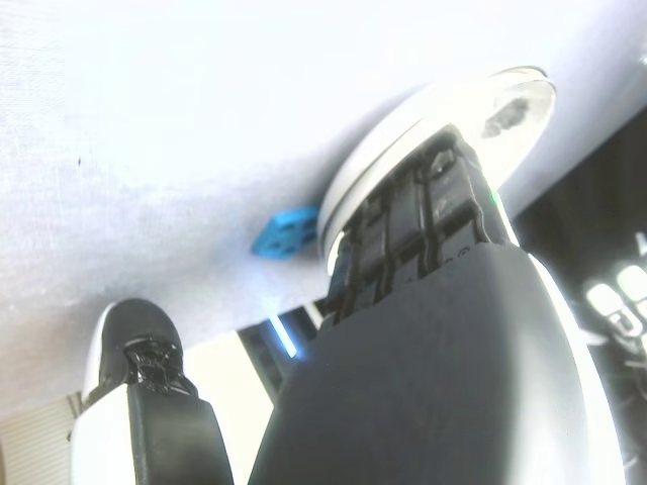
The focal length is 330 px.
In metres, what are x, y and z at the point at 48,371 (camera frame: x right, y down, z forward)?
(-0.185, 0.070, 0.202)

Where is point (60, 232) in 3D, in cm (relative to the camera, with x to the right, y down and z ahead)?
(-11.0, -1.0, 12.7)

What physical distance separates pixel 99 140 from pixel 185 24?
1.82 inches

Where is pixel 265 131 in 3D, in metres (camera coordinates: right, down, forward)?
(-0.035, -0.054, 0.143)

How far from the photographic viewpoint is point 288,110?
140 millimetres

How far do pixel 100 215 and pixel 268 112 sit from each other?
0.078 meters

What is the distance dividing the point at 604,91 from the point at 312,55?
389mm

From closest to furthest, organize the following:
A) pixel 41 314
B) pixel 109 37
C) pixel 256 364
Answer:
1. pixel 109 37
2. pixel 41 314
3. pixel 256 364

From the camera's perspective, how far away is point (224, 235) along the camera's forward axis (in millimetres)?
190

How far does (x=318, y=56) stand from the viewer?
5.00 inches

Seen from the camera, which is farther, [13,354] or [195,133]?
[13,354]

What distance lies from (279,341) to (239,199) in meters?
0.441

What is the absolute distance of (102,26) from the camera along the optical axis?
0.083 metres

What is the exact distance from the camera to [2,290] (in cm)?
13.3

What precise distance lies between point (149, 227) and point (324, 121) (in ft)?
0.309

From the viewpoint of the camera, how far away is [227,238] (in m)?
0.194

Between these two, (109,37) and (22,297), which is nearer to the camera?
(109,37)

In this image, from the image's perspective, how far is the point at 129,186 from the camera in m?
0.128

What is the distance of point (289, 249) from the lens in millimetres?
233

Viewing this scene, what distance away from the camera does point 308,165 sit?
0.179 meters

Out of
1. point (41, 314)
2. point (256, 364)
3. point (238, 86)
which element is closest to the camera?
point (238, 86)

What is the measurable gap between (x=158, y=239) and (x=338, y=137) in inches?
4.06

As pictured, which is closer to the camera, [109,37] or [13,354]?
[109,37]
